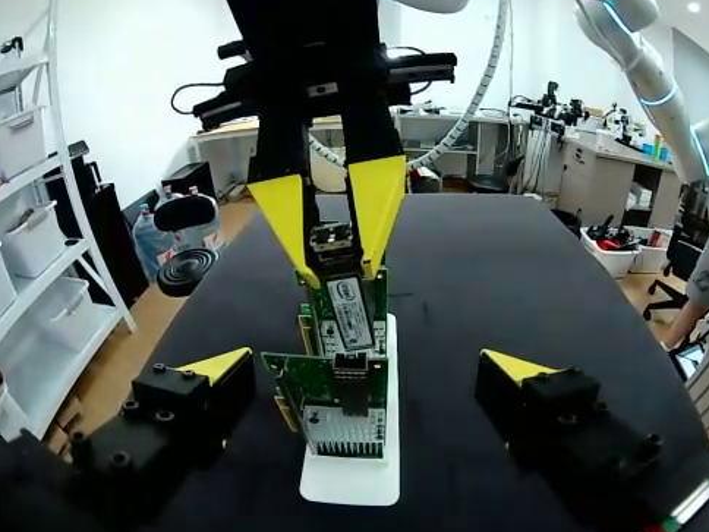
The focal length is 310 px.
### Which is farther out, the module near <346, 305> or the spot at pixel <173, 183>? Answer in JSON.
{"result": "spot at pixel <173, 183>"}

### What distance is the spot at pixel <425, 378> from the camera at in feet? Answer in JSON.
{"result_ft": 1.0}

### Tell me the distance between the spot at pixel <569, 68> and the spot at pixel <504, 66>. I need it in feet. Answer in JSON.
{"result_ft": 2.4}

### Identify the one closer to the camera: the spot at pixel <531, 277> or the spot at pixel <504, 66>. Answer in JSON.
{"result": "spot at pixel <531, 277>"}

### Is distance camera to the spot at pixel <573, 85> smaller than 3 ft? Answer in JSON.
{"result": false}

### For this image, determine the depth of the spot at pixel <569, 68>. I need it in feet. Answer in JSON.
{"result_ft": 6.8}

